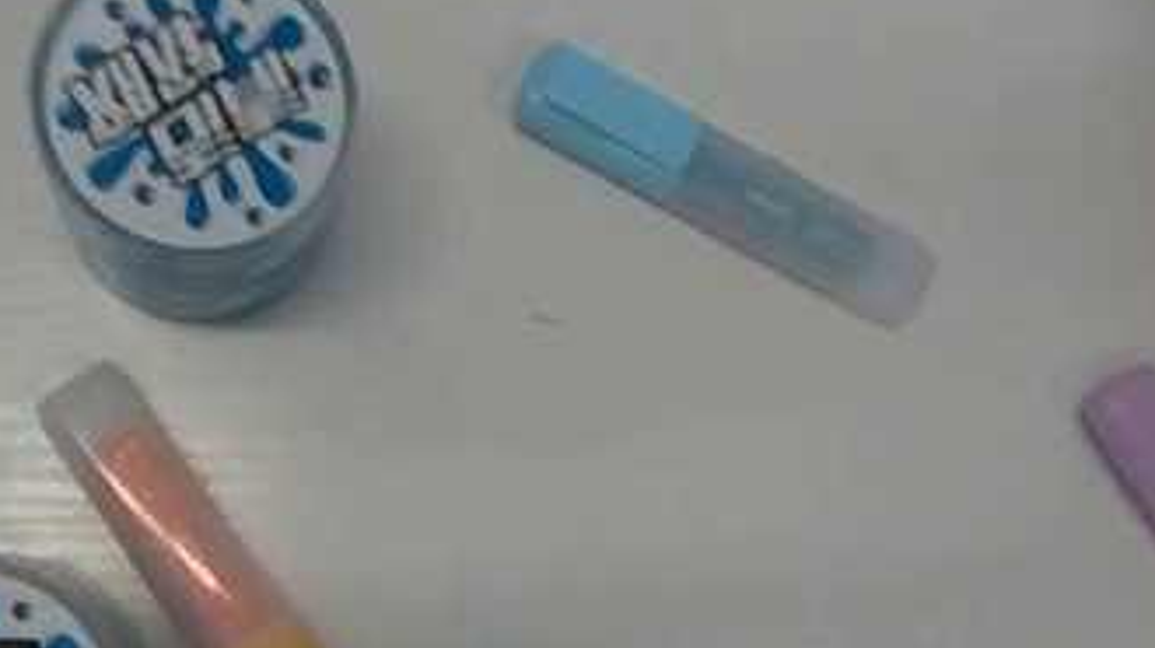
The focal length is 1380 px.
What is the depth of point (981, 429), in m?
0.370
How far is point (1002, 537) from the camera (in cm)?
37.0
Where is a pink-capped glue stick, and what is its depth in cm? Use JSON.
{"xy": [1139, 418], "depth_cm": 36.1}
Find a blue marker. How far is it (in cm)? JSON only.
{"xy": [579, 103], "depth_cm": 33.6}
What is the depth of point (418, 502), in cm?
34.1
